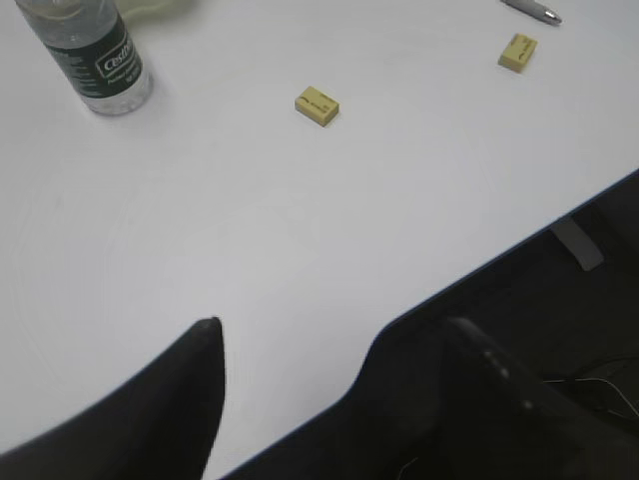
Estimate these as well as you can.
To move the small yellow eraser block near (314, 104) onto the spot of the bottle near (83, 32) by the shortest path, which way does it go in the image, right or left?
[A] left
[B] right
A
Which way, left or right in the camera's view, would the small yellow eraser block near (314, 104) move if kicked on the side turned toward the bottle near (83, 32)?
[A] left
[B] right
B
